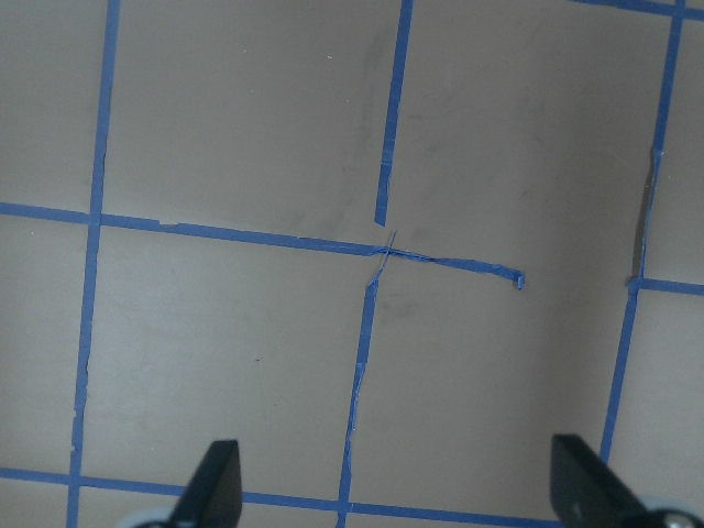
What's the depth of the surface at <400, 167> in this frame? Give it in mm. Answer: 447 mm
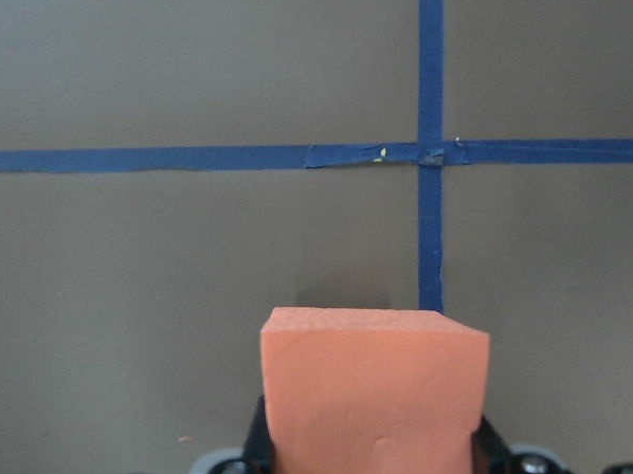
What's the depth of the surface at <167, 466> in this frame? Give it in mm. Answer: 198 mm
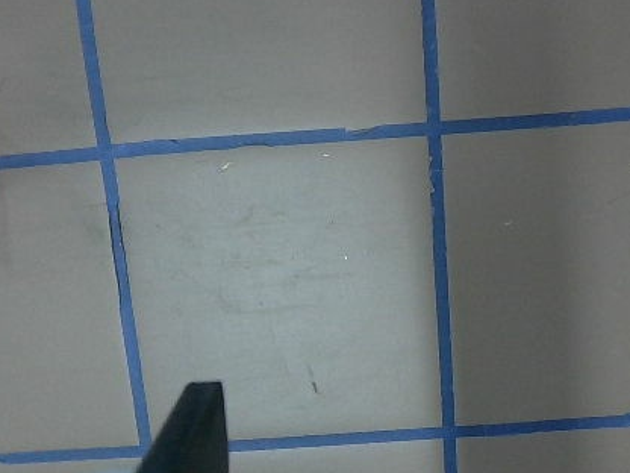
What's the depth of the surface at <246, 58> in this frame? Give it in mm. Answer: 506 mm
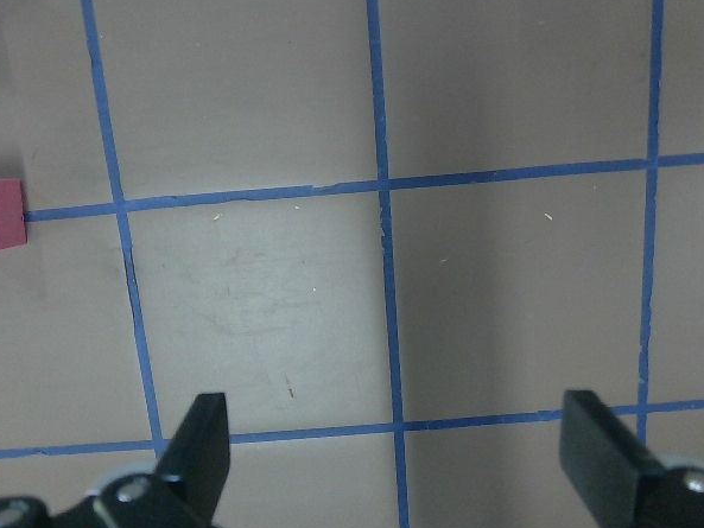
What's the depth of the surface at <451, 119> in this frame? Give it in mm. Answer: 486 mm
